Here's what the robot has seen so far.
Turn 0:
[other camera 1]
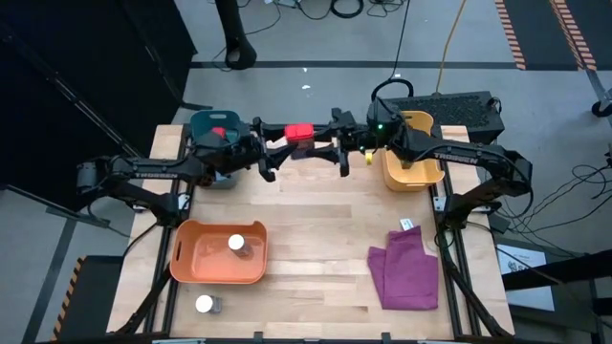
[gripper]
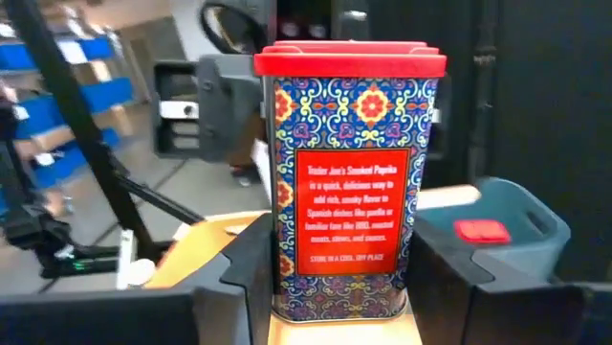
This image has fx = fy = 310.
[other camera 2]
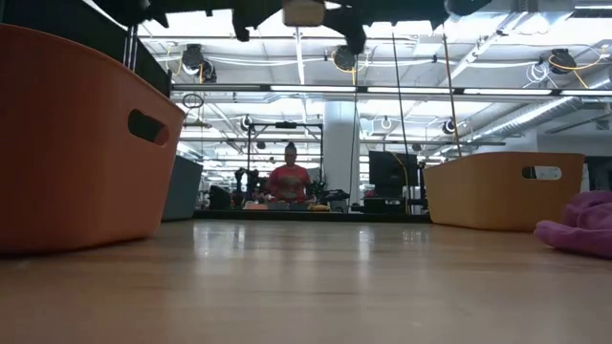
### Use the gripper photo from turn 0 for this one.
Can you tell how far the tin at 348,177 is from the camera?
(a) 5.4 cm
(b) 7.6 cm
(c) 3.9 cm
b

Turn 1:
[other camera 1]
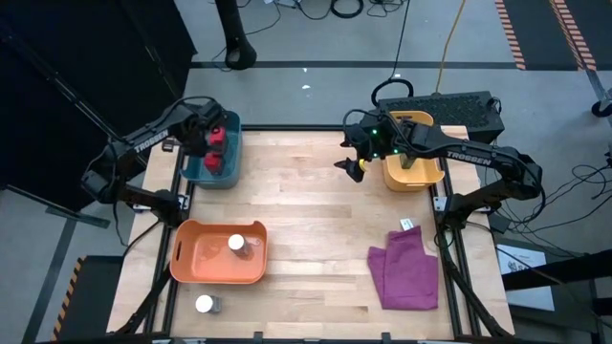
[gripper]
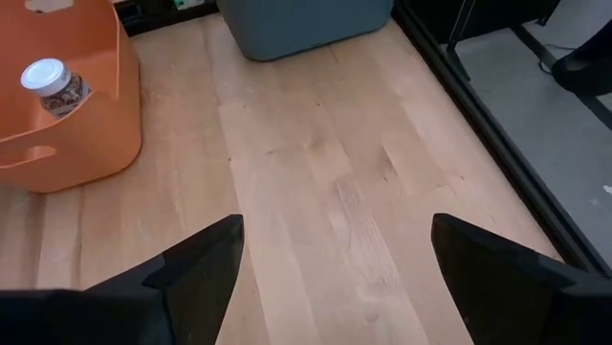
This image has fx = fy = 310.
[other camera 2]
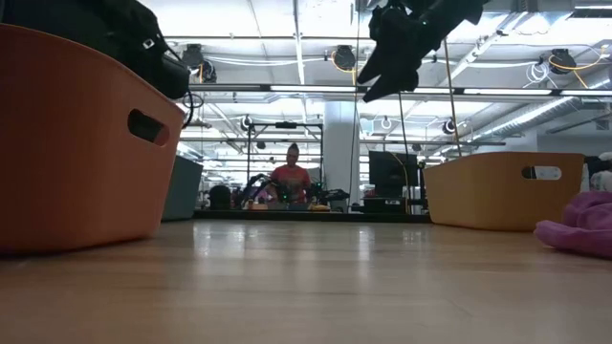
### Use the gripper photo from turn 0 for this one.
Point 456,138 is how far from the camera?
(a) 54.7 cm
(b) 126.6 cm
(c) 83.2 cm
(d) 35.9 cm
b

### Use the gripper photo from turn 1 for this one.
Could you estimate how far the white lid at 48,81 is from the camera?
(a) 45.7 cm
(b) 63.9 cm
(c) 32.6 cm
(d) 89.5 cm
c

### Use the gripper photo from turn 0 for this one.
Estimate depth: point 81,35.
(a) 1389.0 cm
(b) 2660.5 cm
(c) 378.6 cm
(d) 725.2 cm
c

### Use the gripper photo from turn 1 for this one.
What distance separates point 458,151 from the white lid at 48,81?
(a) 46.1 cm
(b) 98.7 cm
a

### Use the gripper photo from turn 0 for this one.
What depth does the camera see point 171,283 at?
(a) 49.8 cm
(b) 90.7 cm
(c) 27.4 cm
a

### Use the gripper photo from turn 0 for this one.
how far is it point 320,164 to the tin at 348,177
0.8 cm.

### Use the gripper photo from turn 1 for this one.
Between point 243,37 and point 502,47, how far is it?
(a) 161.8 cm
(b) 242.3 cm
a

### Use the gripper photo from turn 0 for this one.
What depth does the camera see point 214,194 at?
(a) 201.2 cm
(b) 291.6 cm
b

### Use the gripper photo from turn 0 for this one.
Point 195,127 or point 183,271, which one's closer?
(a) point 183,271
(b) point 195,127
b

